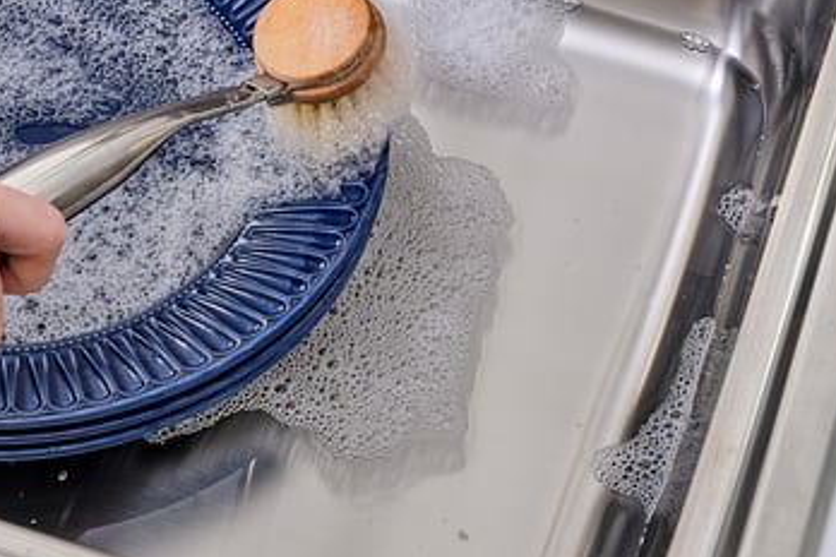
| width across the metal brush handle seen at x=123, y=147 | 1.8 cm |
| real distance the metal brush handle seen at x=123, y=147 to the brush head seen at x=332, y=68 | 8.7 cm |
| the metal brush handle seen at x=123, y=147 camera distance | 110.3 cm |
